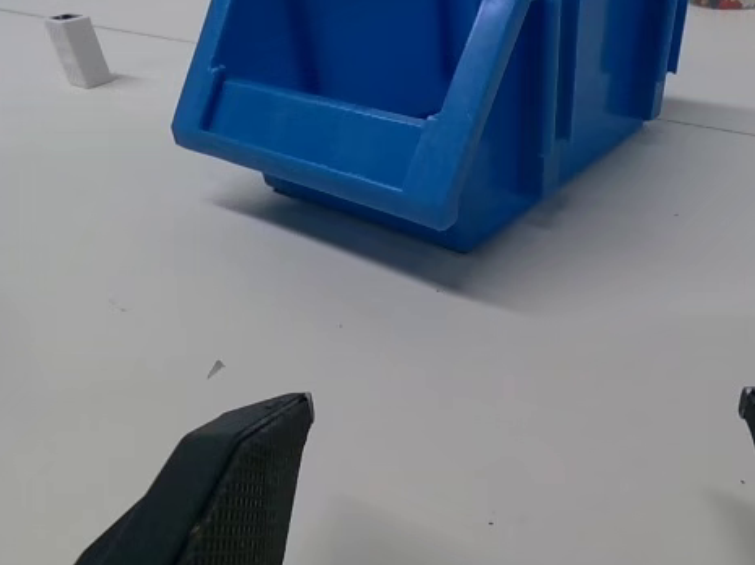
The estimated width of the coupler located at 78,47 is 23 mm.
